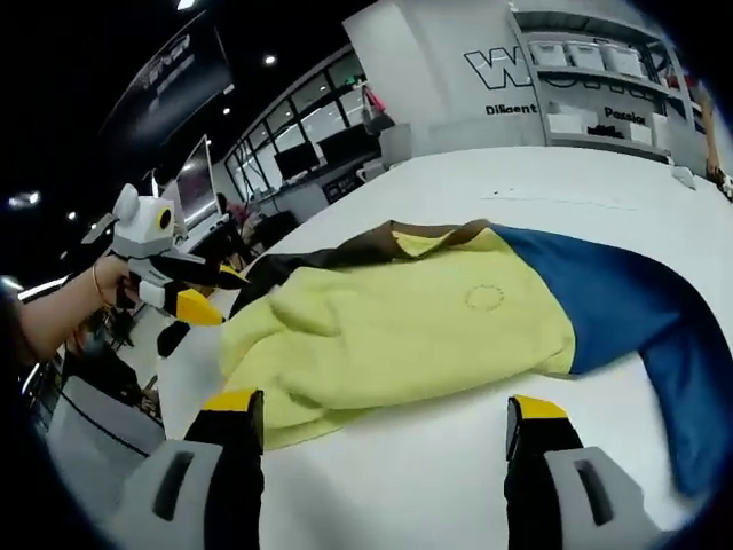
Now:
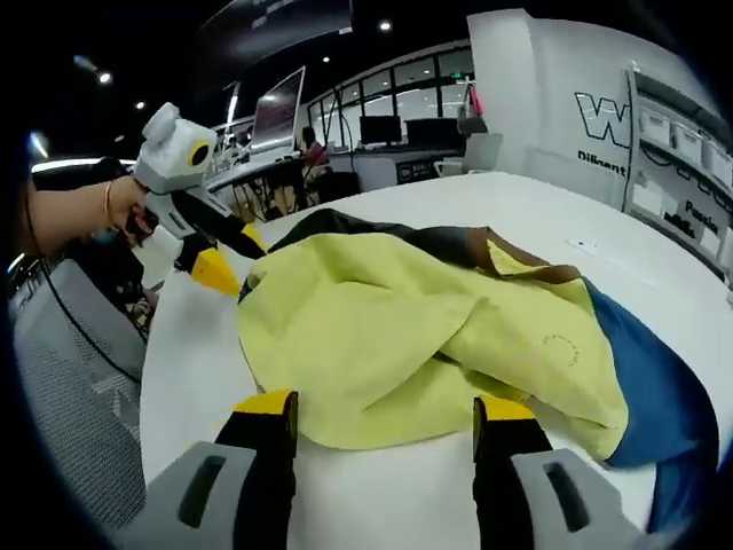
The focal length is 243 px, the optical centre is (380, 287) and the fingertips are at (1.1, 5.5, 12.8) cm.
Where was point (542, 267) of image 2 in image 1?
[449, 233]
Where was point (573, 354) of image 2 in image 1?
[498, 295]
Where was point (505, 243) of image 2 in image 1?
[411, 227]
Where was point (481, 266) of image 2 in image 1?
[396, 256]
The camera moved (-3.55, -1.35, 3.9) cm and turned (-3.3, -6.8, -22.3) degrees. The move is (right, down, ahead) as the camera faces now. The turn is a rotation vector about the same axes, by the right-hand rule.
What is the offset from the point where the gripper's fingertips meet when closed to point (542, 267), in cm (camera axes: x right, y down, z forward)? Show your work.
Same point in image 1: (449, 233)
Lens distortion: too large to triangulate
Depth by eye: about 20.5 cm
Right of the camera: about 16.4 cm
Down from the camera: about -2.0 cm
Offset = (right, down, depth) - fingertips = (16.4, -2.0, 20.5) - (1.1, 5.5, 12.8) = (15.3, -7.5, 7.7) cm
Between the fingers? no
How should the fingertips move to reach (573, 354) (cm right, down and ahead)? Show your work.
Same point in image 1: (498, 295)
Lens distortion: too large to triangulate
Depth by eye: about 13.7 cm
Right of the camera: about 14.8 cm
Down from the camera: about 5.2 cm
Offset = (right, down, depth) - fingertips = (14.8, 5.2, 13.7) - (1.1, 5.5, 12.8) = (13.7, -0.3, 0.9) cm
Between the fingers? no
